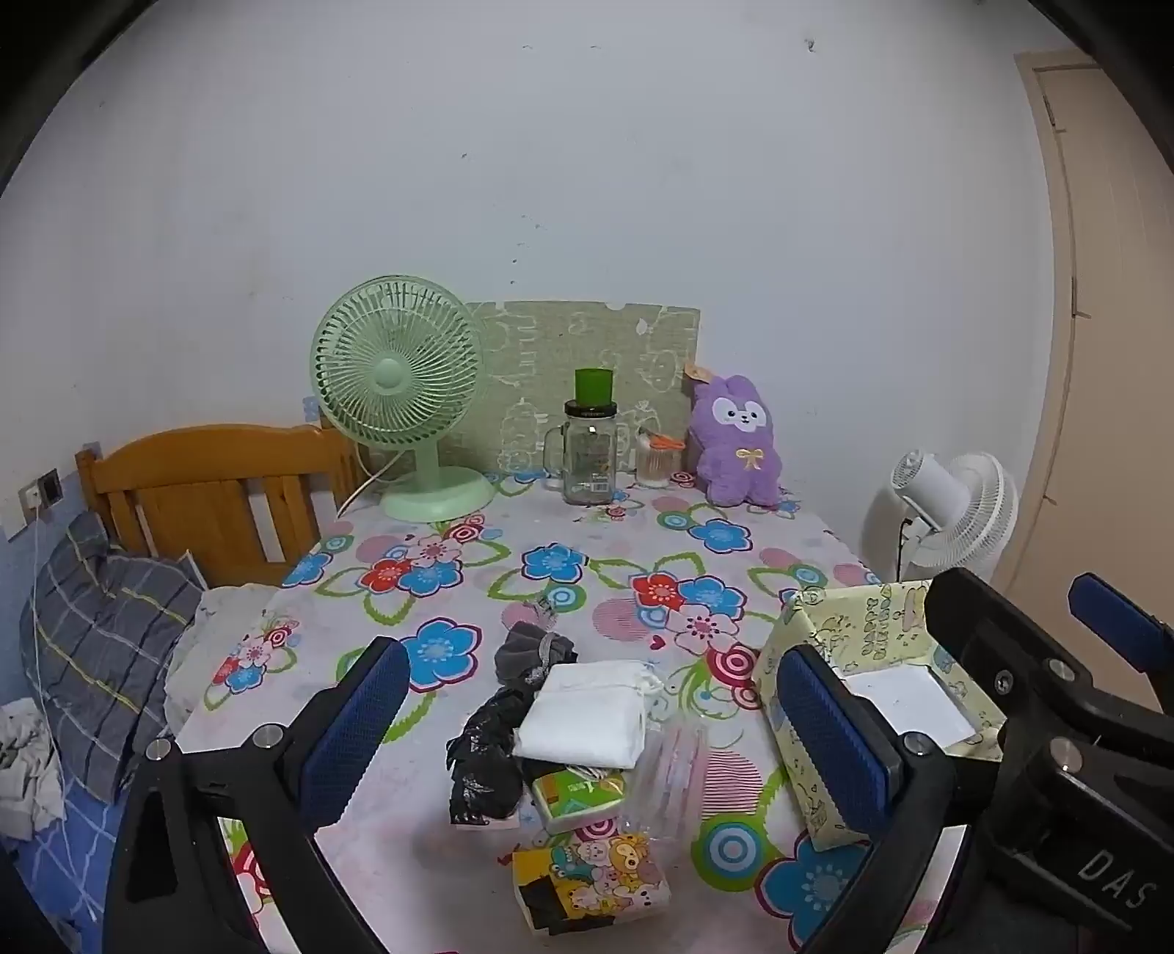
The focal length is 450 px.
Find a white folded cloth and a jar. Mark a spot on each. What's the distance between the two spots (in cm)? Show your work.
White folded cloth: at (584, 716), depth ≈ 24.5 cm
Jar: at (589, 459), depth ≈ 61.7 cm
Offset across the image ≈ 19.1 cm
Depth offset = 61.7 - 24.5 = 37.2 cm
Total distance = √(offset across the image² + depth offset²) = √(19.1² + 37.2²) = 41.8 cm
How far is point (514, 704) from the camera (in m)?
0.257
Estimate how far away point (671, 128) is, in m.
0.528
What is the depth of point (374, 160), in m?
0.505
